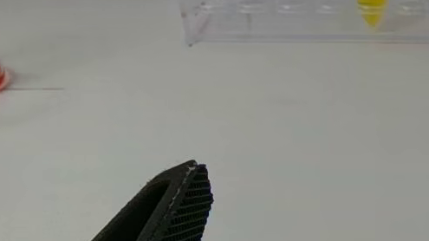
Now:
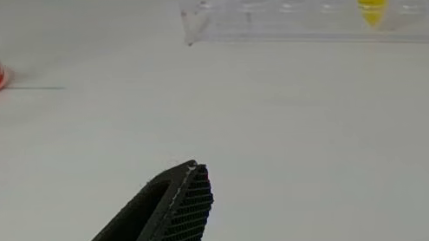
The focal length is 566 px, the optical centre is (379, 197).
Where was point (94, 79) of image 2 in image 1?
[95, 80]
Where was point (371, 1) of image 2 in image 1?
[371, 2]
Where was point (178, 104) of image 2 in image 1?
[179, 105]
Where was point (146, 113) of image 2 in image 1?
[147, 114]
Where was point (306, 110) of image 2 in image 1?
[306, 111]
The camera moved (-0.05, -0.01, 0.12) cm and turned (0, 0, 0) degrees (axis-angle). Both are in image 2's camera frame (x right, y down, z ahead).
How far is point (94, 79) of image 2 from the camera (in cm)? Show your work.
In image 1: (95, 80)
Lens distortion: small
Corrected for the turn = (95, 80) rotated by (0, 0, 0) degrees = (95, 80)
Shift in x = 95 − 94 = 1 px, too small to triangulate
Depth by eye ≈ 46.5 cm
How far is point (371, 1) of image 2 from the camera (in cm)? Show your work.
In image 1: (371, 2)
Lens distortion: small
Corrected for the turn = (371, 2) rotated by (0, 0, 0) degrees = (371, 2)
Shift in y = 2 − 1 = 1 px, too small to triangulate
Depth by eye ≈ 50.8 cm
